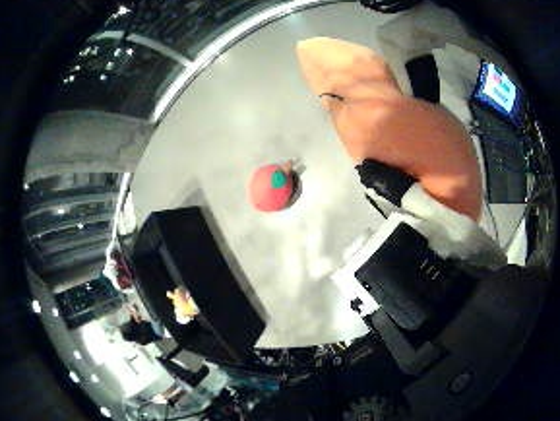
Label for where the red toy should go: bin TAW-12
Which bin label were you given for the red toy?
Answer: Bin TAW-12
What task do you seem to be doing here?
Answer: I seem to be reaching toward a round toy on the table to pick it up.
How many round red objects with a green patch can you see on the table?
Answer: There is one.
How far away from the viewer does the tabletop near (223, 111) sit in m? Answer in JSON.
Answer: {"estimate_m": 0.334}
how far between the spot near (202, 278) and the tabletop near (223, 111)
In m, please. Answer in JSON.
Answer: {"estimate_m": 0.416}
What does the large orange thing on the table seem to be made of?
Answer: Possibly soft fabric or foam
